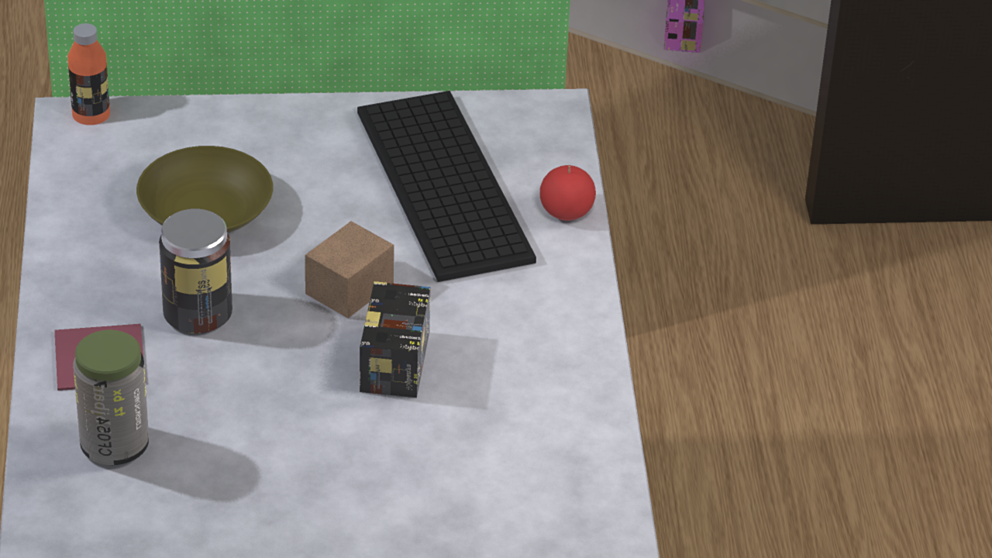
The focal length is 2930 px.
The distance of pixel column 607, row 190 from the jar @ column 111, row 397 is about 6.3 feet.
The depth at pixel column 236, row 173 is 12.4 feet.
From the viewpoint, pixel column 948, row 258 is farther than the bowl @ column 206, row 184 by approximately 4.0 feet.
Seen from the camera, the jar @ column 111, row 397 lies at a depth of 10.9 feet.
Taking depth into account, the bowl @ column 206, row 184 and the bottle @ column 88, row 77 are 0.7 feet apart.
Comparing the bottle @ column 88, row 77 and pixel column 607, row 190, the more distant object is pixel column 607, row 190.
In camera coordinates, pixel column 438, row 549 has a depth of 10.9 feet.
